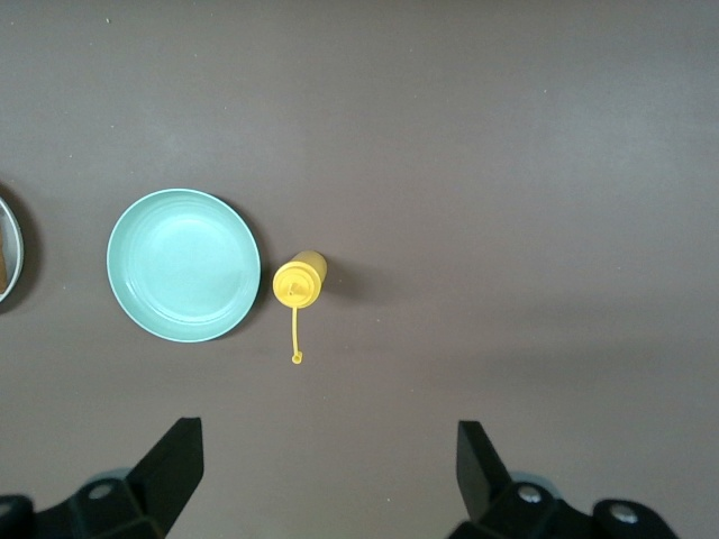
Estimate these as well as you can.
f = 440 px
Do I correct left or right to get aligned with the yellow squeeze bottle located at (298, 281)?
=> Left.
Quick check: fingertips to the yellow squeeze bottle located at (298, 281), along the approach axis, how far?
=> 26.3 cm.
